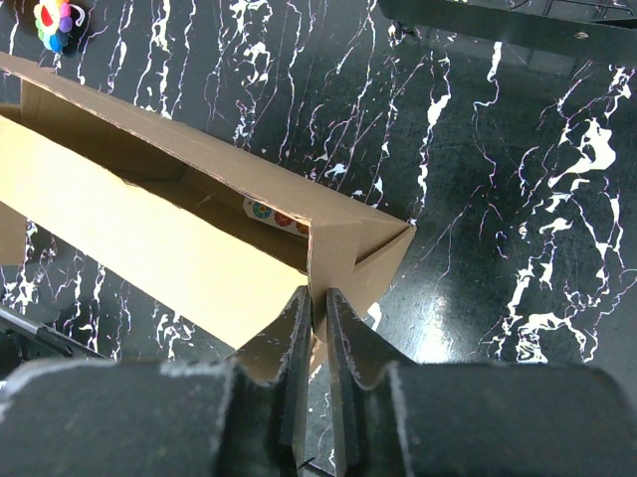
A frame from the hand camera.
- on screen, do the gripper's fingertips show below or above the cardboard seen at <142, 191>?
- In the image, the gripper's fingertips are below the cardboard seen at <142, 191>.
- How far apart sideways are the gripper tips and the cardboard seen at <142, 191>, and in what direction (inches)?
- 3.6 in to the left.
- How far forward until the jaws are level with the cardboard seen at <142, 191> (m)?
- 0.069 m along the approach axis.
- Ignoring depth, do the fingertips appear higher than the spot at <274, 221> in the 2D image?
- No.
